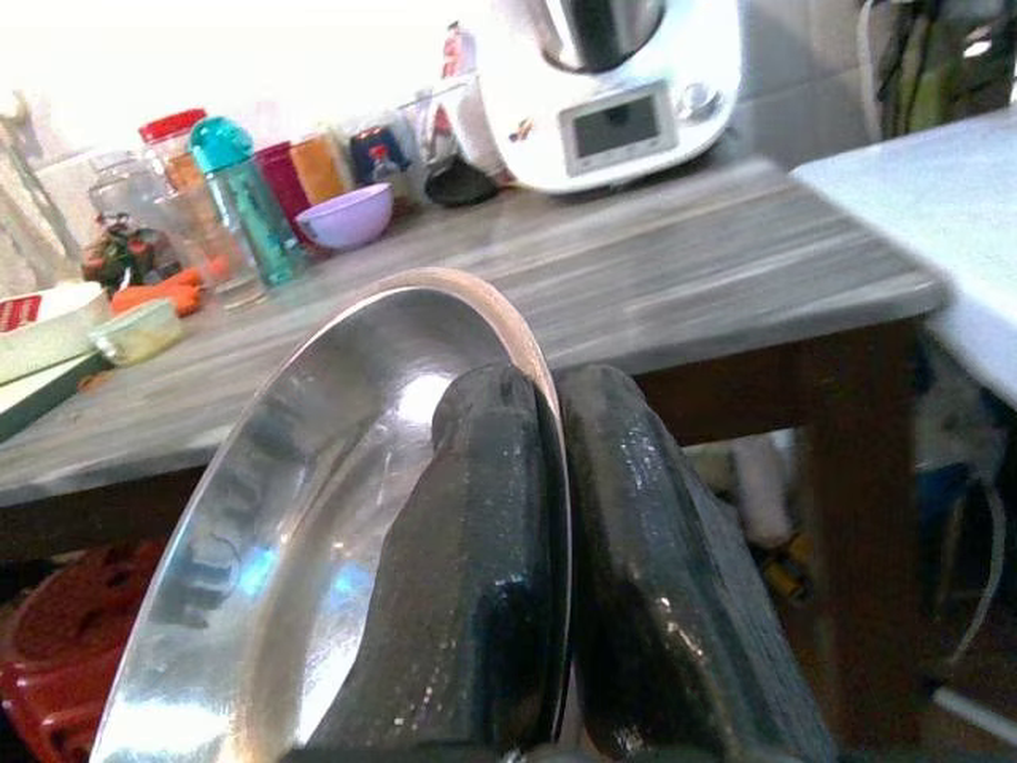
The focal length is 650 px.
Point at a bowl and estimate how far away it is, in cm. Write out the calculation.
Position in the image: (347, 221)
Endpoints: (306, 234), (391, 206)
Span in pixels = sqrt((391 - 306)**2 + (234 - 206)**2) = 89 px
Actual span ~ 11.8 cm
Distance from the camera = focal length * actual span / span in pixels = 650 * 11.8 / 89 = 86.2 cm
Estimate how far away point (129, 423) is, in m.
0.51
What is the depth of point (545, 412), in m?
0.09
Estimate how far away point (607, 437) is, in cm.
7.6
